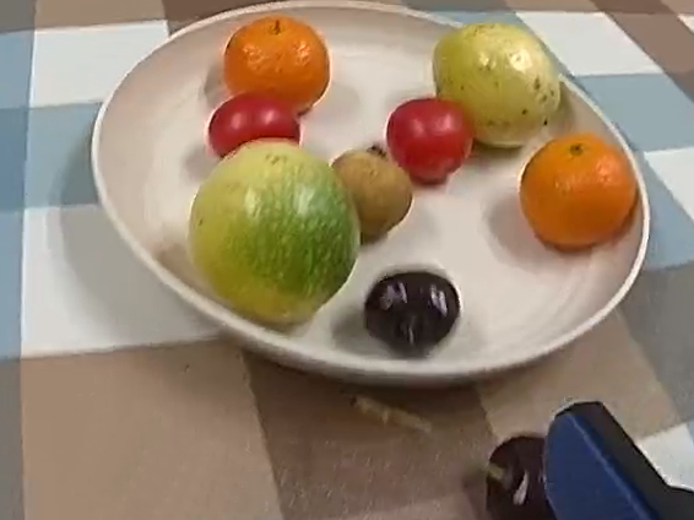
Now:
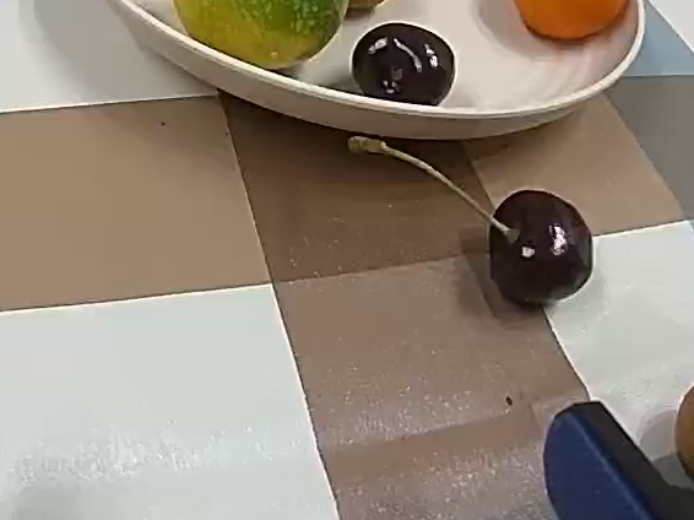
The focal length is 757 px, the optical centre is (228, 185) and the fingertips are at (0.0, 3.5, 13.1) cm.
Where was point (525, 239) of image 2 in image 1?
[517, 485]
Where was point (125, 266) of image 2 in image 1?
[152, 511]
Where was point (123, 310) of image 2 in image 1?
out of view
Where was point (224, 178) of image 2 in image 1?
[243, 423]
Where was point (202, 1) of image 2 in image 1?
[219, 265]
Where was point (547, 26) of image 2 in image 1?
[555, 236]
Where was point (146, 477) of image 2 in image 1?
out of view
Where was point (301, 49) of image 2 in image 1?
[313, 303]
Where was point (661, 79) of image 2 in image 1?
[668, 270]
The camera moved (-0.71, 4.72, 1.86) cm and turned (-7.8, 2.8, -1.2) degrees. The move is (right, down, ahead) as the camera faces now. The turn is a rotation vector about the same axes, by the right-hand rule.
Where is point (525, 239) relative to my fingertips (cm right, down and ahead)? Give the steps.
Same point in image 1: (517, 485)
Lens distortion: too large to triangulate
Depth by eye ~ 19.4 cm
Right of the camera ~ 8.1 cm
Down from the camera ~ 1.5 cm
From the fingertips = (right, down, depth) - fingertips = (8.1, 1.5, 19.4) - (0.0, 3.5, 13.1) = (8.1, -2.0, 6.3) cm
If I closed now, would that point be between the fingertips? no
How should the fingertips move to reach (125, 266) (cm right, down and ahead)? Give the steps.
Same point in image 1: (152, 511)
Lens distortion: too large to triangulate
Depth by eye ~ 20.5 cm
Right of the camera = (x - centre x) * depth / focal length = (125 - 228) * 20.5 / 757 = -2.8 cm
Down from the camera = (y - centre y) * depth / focal length = (266 - 185) * 20.5 / 757 = 2.2 cm
From the fingertips = (right, down, depth) - fingertips = (-2.8, 2.2, 20.5) - (0.0, 3.5, 13.1) = (-2.8, -1.3, 7.4) cm
If I closed now, would that point be between the fingertips? no
